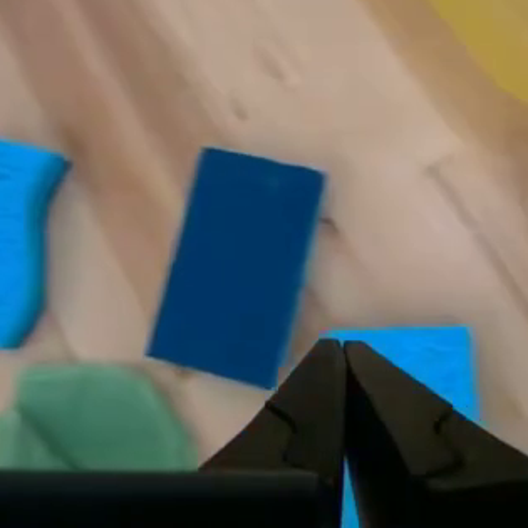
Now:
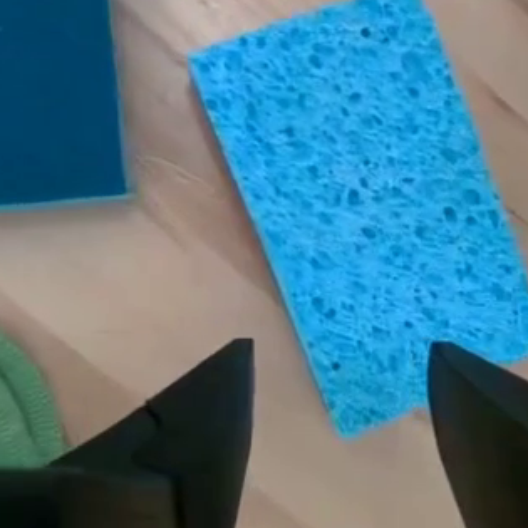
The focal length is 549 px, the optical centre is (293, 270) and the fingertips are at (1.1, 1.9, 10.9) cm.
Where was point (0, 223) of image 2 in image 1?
[207, 377]
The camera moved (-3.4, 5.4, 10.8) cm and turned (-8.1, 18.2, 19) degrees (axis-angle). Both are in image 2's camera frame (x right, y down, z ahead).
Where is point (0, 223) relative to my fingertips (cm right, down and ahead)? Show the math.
In image 1: (207, 377)
Lens distortion: small
With the camera's turn undone = (207, 377) rotated by (8.1, -18.2, -19) degrees = (51, 359)
Shift in y = 359 - 223 = 136 px
Pixels from centre = 359 - 270 = 89 px
Depth = (focal length × move down - pixels from centre × move ahead) / shift = (549 × 5.4 - 89 × 10.8) / 136 = (2964.6 - 961.2) / 136 = 2003.4 / 136 = 14.7 cm
Right of the camera = (x - centre x) × depth / focal length = (0 - 293) × 14.7 / 549 = -7.8 cm
Down from the camera = (y - centre y) × depth / focal length = (223 - 270) × 14.7 / 549 = -1.3 cm
Offset = (right, down, depth) - fingertips = (-7.8, -1.3, 14.7) - (1.1, 1.9, 10.9) = (-8.9, -3.2, 3.8) cm
If I closed now, would that point be between the fingertips? no
